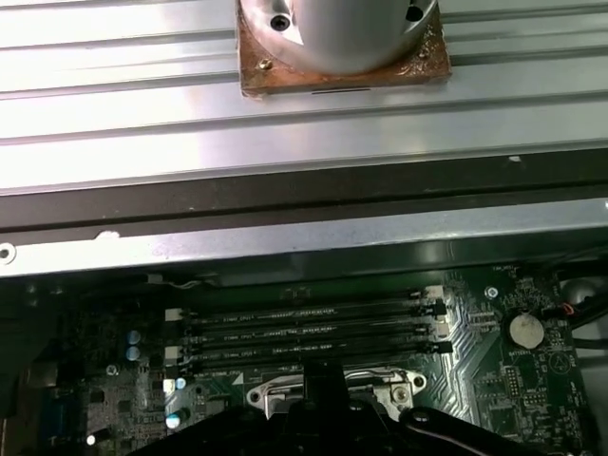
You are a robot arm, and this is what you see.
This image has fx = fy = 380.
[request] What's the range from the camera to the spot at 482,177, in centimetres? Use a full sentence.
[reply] The distance from the camera to the spot at 482,177 is 8.5 cm.
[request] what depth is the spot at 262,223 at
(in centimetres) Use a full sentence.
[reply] As far as I can tell, the spot at 262,223 is 8.4 cm from the camera.
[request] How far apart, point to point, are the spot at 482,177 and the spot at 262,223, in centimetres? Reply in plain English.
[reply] Straight-line distance, the spot at 482,177 to the spot at 262,223: 5.1 cm.
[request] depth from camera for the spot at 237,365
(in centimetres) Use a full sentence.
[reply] The spot at 237,365 has a depth from the camera of 21.8 cm.
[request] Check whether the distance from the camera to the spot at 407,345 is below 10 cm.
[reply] no
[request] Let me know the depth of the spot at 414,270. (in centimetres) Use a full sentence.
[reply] The spot at 414,270 appears at a camera distance of 22.8 cm.
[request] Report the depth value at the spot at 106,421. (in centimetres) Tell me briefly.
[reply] The spot at 106,421 is at a depth of 21.1 cm.
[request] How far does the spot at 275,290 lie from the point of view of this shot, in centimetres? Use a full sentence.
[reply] In camera coordinates, the spot at 275,290 has a depth of 22.7 cm.
